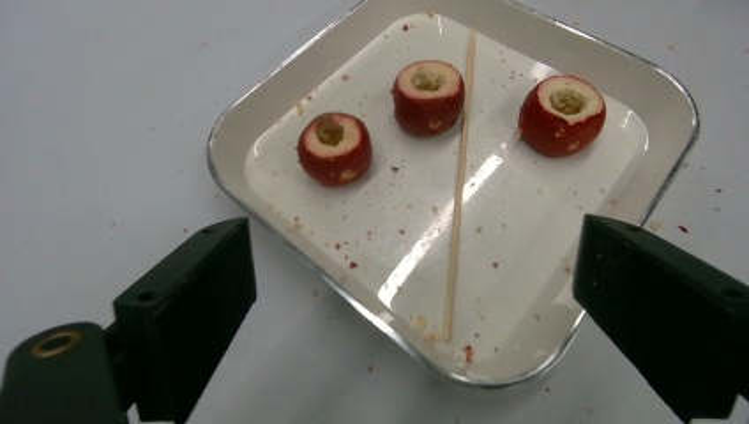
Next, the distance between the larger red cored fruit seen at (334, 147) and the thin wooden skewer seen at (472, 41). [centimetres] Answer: I get 9.8 cm.
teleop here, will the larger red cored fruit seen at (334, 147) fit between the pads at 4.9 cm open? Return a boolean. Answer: True
